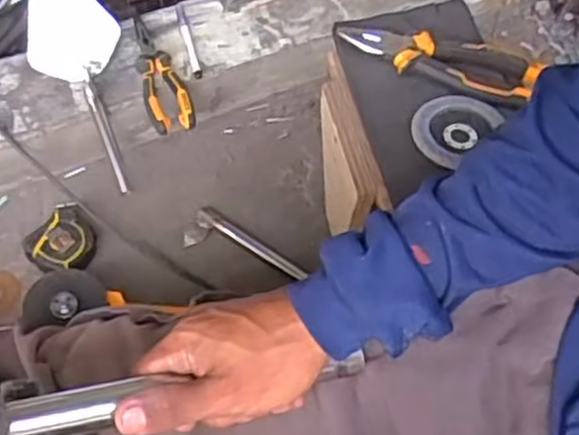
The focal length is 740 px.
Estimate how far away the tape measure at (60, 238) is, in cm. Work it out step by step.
Edges: (23, 241), (97, 241)
Real span across the line of sight ≈ 9.5 cm
Span in pixels = 97 − 23 = 74 px
Distance = focal length × real span ÷ span in pixels = 740 × 9.5 ÷ 74 = 95.0 cm
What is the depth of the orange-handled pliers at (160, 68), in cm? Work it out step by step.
Edges: (138, 15), (168, 134)
Real span across the line of sight ≈ 16.3 cm
Span in pixels = √((168 − 138)² + (134 − 15)²) = 123 px
Distance = focal length × real span ÷ span in pixels = 740 × 16.3 ÷ 123 = 98.1 cm
